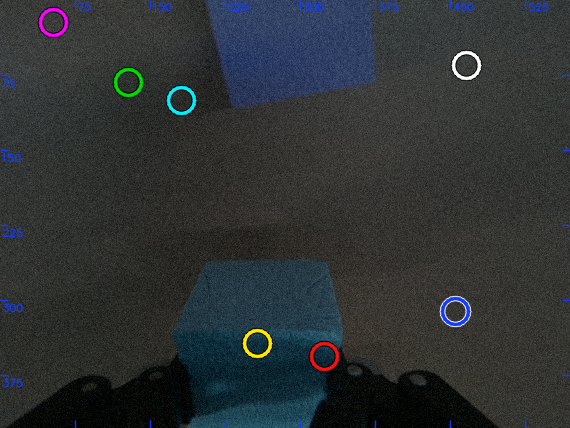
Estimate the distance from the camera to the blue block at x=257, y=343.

around 11.7 cm

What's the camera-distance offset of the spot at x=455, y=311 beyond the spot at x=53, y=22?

around 10.2 cm

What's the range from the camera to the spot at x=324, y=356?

around 12.0 cm

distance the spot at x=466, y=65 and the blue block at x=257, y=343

around 18.5 cm

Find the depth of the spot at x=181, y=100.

around 19.4 cm

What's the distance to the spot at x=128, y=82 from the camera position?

around 18.9 cm

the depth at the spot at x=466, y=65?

around 19.2 cm

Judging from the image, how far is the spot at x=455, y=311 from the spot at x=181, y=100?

around 25.6 cm

